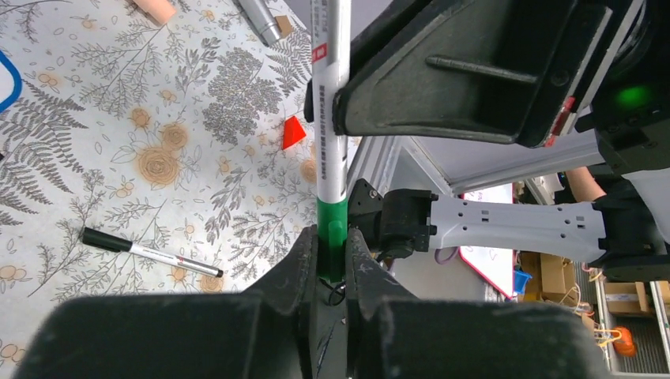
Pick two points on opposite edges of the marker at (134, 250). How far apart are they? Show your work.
Actual size: about 13.6 cm
Endpoints: (83, 235), (219, 277)
Apparent size = sqrt((219 - 83)^2 + (277 - 235)^2) = 142 px
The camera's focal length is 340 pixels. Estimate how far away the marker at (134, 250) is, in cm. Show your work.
Depth = focal length * actual size / apparent size = 340 * 13.6 / 142 = 32.6 cm
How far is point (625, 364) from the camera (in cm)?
288.0
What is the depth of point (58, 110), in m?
0.319
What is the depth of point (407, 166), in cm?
71.7
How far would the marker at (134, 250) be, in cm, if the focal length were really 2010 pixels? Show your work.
Depth = focal length * actual size / apparent size = 2010 * 13.6 / 142 = 192.5 cm
